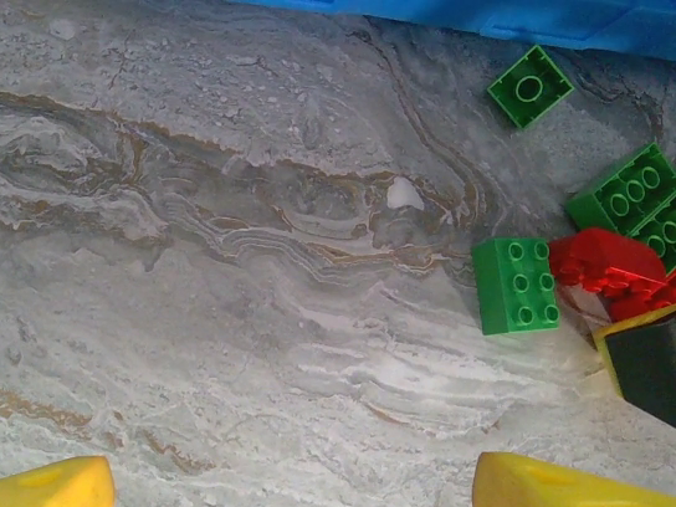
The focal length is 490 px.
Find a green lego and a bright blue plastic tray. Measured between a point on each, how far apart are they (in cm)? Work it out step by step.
Green lego: at (515, 278), depth ≈ 23.8 cm
Bright blue plastic tray: at (633, 25), depth ≈ 26.0 cm
Offset in the image plane ≈ 15.6 cm
Depth offset = 26.0 − 23.8 = 2.2 cm
Straight-line distance = √(offset in the image plane² + depth offset²) = √(15.6² + 2.2²) = 15.8 cm
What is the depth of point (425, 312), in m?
0.247
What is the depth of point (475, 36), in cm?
28.5
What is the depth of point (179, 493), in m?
0.202
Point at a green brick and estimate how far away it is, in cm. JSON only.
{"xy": [630, 201], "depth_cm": 27.1}
